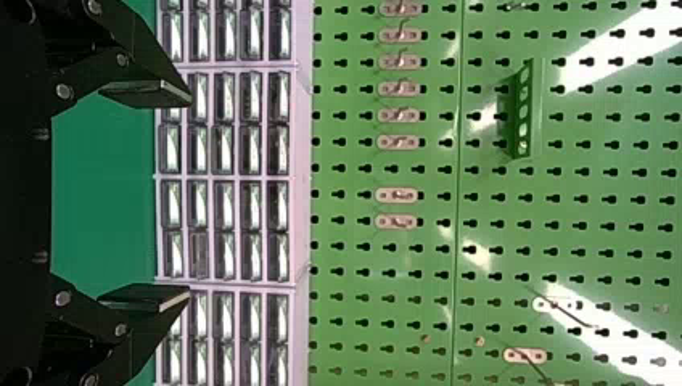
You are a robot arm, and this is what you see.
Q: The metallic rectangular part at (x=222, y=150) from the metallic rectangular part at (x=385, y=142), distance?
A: Approx. 29 centimetres.
